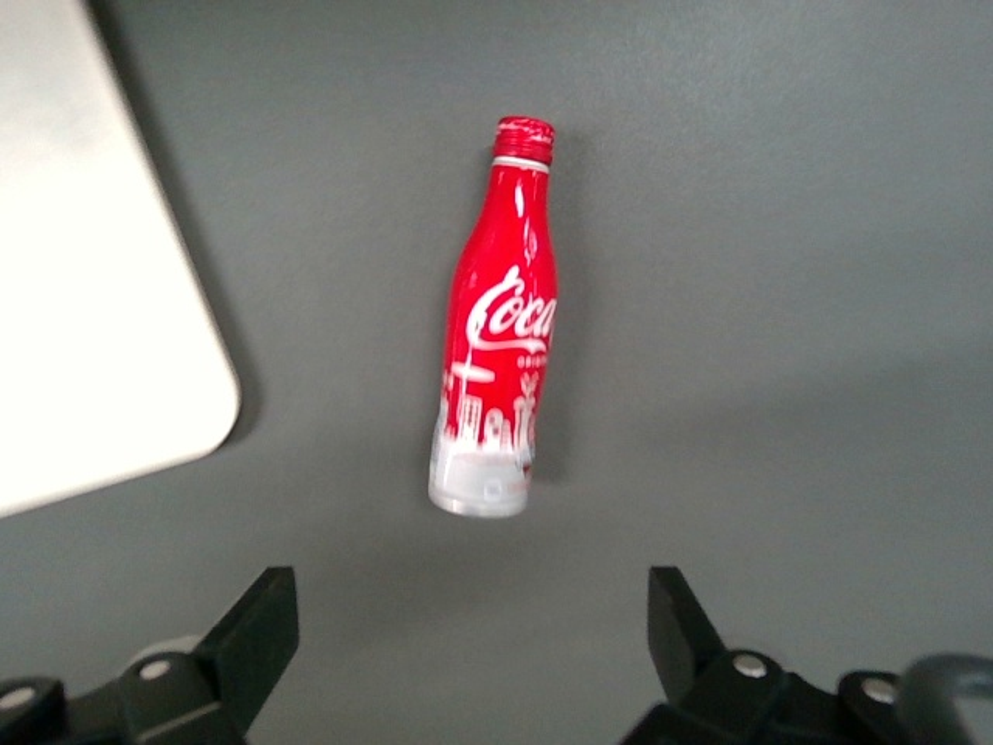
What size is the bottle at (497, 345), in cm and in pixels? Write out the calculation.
Actual size ~ 18.5 cm
Opposite edges: (475, 516), (527, 119)
Size in pixels = sqrt((527 - 475)**2 + (516 - 119)**2) = 400 px
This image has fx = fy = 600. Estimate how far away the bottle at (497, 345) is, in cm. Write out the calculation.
Depth = focal length * actual size / size in pixels = 600 * 18.5 / 400 = 27.8 cm
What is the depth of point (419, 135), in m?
0.301
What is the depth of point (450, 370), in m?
0.283
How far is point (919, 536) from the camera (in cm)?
32.9
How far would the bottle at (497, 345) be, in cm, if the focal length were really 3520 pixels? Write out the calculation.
Depth = focal length * actual size / size in pixels = 3520 * 18.5 / 400 = 162.8 cm
